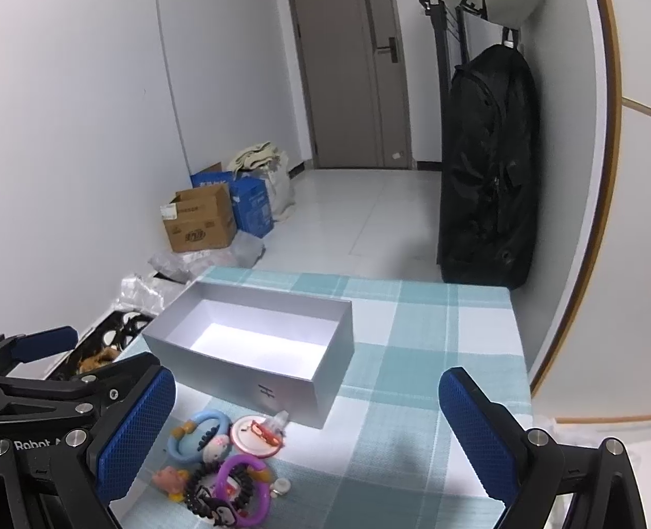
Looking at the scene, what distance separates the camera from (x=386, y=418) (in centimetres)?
23.6

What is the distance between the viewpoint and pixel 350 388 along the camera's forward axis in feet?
0.884

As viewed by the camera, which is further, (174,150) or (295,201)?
(295,201)

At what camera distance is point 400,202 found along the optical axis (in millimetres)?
1840

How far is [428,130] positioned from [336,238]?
1419 mm

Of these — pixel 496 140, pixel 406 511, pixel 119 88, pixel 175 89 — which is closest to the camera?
pixel 406 511

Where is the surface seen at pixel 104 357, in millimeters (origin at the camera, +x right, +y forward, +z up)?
(-691, 786, -287)

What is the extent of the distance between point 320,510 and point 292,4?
2916mm

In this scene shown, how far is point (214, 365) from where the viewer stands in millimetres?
236

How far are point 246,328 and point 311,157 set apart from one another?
2535mm

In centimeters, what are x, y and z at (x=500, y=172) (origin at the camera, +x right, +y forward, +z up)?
(26.1, 40.6, 13.7)

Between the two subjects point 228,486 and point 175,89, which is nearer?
point 228,486

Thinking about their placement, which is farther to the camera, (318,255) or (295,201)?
(295,201)

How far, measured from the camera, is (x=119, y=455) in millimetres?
56

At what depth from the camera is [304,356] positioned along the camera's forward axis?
0.309 m

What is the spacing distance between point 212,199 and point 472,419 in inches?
47.36

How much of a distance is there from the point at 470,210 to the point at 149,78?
1334 millimetres

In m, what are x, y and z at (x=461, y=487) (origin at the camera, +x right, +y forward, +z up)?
(0.100, 0.169, -0.157)

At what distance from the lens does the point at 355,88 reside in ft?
7.385

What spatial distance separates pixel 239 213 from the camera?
1.407m

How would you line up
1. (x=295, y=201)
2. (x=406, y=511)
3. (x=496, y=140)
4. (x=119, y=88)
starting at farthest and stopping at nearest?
(x=295, y=201), (x=119, y=88), (x=496, y=140), (x=406, y=511)

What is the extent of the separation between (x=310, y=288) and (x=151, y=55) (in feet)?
4.371

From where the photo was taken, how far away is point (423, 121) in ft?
7.301
